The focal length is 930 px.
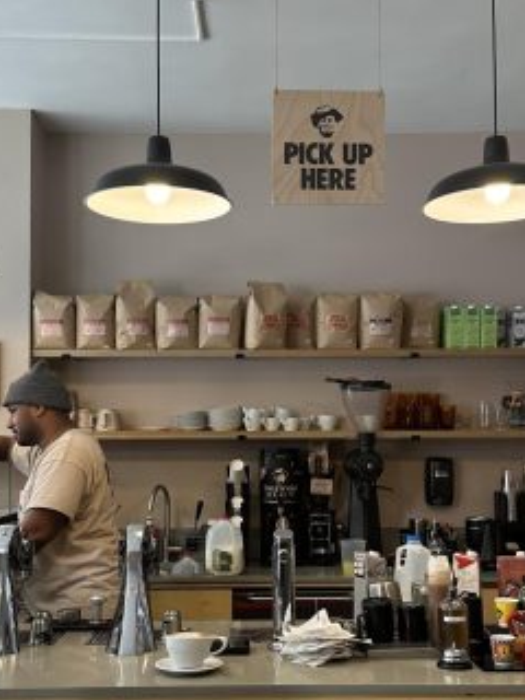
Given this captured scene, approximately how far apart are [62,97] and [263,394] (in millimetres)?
1902

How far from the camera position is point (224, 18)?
4.01 m

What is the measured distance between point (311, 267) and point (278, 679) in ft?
11.1

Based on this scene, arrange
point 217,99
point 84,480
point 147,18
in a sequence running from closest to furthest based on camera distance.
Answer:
point 84,480
point 147,18
point 217,99

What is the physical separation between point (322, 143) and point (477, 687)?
77.4 inches

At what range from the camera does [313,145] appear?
3342 millimetres

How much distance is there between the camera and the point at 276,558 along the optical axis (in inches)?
104

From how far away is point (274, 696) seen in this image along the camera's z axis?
7.02 feet

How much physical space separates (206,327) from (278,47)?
145 cm

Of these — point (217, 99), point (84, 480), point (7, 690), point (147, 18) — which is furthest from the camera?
point (217, 99)

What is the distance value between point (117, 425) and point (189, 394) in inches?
17.5

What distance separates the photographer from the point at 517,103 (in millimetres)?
4983

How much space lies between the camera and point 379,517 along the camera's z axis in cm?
510

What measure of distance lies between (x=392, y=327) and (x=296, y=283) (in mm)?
671

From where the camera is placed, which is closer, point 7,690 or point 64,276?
point 7,690

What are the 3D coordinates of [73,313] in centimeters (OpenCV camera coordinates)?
(-101, -19, 501)

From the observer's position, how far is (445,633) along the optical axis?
2.33 m

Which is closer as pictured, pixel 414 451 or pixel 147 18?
pixel 147 18

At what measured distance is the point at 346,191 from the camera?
334cm

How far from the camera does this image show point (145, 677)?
87.6 inches

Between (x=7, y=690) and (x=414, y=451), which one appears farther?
(x=414, y=451)

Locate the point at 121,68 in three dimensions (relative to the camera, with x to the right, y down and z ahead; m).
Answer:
(-0.67, -1.34, 4.52)

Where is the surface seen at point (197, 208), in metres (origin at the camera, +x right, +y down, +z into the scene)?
(-0.22, -0.48, 3.23)
